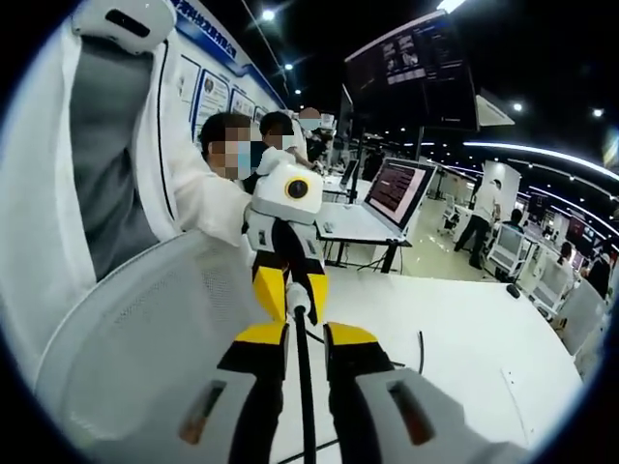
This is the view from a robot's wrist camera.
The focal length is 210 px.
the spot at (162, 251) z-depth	19 centimeters
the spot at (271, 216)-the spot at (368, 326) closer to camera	The spot at (271, 216)
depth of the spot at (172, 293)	20 centimeters
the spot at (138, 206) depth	19 centimeters
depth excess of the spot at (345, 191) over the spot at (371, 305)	93 centimeters
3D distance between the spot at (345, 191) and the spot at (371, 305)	105 centimeters
